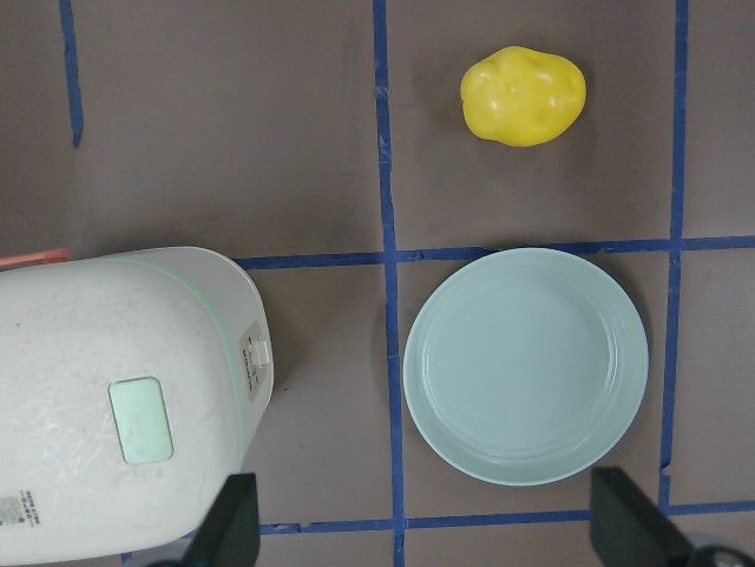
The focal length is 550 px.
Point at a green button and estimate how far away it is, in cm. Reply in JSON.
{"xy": [137, 401], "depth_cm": 27.7}
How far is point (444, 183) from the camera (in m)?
0.45
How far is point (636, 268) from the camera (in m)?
0.46
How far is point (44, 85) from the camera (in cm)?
43.2
